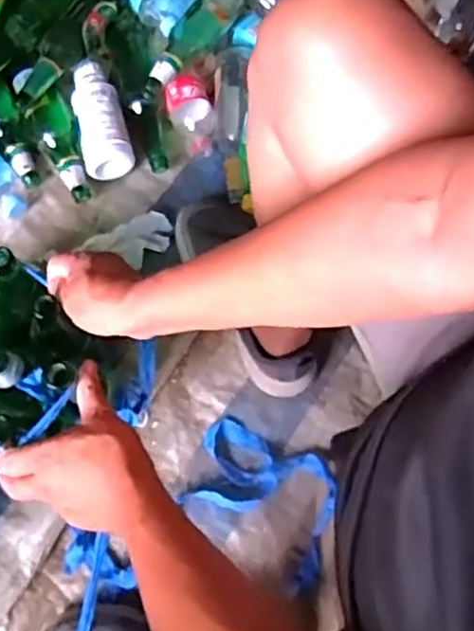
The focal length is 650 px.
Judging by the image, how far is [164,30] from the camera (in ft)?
3.097

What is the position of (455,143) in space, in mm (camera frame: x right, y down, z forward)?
(116, -97, 365)

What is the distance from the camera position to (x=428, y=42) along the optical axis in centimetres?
45.2

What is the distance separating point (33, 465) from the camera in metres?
0.571

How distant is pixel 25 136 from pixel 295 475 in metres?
0.582

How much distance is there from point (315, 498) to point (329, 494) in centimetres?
4.1

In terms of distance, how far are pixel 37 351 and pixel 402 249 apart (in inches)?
16.90

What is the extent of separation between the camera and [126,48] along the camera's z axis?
3.157 ft

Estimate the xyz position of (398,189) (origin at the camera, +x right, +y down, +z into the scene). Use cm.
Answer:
(9.1, -7.7, 39.0)

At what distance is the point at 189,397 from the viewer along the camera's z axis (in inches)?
34.63

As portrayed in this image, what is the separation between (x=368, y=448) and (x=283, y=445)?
0.428 meters

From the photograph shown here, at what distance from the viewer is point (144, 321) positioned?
1.833 ft

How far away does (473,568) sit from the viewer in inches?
12.17

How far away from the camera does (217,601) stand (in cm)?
42.9

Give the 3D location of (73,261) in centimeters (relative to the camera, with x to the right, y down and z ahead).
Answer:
(-15.7, -5.4, 60.1)

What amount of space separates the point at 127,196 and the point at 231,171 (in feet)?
0.506

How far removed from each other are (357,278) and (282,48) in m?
0.181

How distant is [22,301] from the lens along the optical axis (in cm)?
69.9
